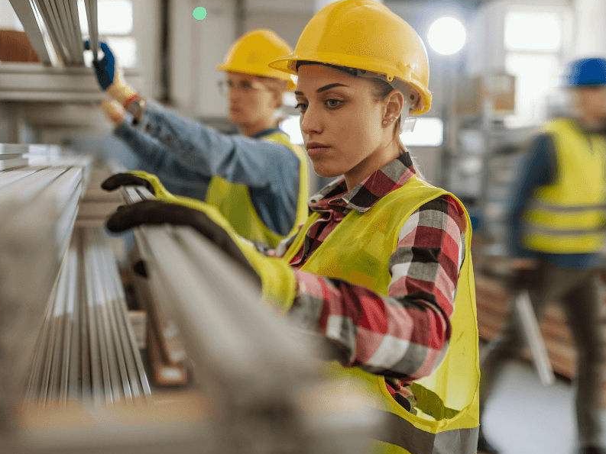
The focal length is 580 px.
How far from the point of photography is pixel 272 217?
8.11 ft

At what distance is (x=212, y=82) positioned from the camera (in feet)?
32.4

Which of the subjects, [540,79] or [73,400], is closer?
[73,400]

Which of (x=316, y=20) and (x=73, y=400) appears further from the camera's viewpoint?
(x=316, y=20)

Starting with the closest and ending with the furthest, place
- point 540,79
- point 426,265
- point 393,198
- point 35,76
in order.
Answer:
point 426,265 < point 393,198 < point 35,76 < point 540,79

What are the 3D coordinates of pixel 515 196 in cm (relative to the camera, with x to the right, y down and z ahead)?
(132, -19, 369)

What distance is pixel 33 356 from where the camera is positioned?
1.18 metres

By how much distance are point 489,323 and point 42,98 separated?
5.26 meters

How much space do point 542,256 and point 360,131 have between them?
2.86 metres

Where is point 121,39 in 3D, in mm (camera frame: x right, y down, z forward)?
(-3095, -3212, 9690)

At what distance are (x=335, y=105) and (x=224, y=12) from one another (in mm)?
9177

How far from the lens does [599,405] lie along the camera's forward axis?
149 inches

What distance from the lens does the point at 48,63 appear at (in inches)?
70.4

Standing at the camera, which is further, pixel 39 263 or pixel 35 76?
pixel 35 76

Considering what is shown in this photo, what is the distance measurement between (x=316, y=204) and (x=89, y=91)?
2.82ft

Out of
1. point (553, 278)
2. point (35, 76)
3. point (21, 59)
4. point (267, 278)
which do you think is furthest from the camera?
point (553, 278)

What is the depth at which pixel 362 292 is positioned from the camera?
0.84 metres

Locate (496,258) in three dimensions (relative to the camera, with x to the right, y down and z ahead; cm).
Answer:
(178, 29, 547)

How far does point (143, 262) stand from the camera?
4.33ft

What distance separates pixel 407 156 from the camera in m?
1.37

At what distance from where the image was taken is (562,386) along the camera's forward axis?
5114mm

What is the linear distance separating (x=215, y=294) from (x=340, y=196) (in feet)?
2.67

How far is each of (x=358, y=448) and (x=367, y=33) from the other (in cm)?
101
